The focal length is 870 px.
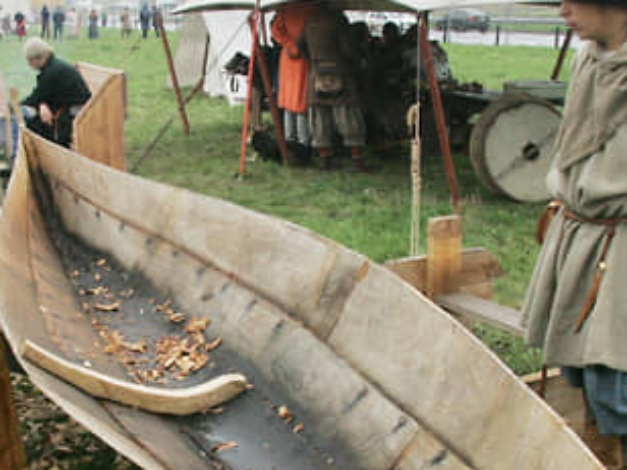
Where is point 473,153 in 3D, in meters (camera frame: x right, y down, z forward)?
(1.27, -0.64, 7.37)

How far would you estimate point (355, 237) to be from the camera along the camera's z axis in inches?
242

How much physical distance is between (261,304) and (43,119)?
404 centimetres

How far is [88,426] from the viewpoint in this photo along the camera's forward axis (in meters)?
2.08

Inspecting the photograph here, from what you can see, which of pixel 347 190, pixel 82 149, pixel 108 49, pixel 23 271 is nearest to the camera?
pixel 23 271

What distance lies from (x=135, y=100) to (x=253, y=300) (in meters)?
12.1

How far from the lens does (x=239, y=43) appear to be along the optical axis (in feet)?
42.1

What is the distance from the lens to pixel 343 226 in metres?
6.52

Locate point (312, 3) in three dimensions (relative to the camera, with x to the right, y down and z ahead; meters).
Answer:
(-0.04, -2.19, 8.64)

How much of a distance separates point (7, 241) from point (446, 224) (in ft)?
5.74

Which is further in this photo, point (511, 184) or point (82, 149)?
point (511, 184)

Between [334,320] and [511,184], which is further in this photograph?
[511,184]

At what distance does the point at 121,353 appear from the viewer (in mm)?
2996

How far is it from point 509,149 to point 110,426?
18.3 feet

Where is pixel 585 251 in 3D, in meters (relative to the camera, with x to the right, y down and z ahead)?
(0.68, 0.05, 2.31)

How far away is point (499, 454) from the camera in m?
1.87

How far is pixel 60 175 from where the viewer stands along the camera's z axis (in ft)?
13.5

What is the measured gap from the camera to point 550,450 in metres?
1.73

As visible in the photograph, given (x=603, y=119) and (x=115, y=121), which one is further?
(x=115, y=121)

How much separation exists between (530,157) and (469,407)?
550cm

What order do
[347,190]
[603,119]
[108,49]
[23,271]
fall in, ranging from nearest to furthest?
1. [603,119]
2. [23,271]
3. [347,190]
4. [108,49]

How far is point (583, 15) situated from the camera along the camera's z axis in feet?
7.44

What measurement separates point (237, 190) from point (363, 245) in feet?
7.89
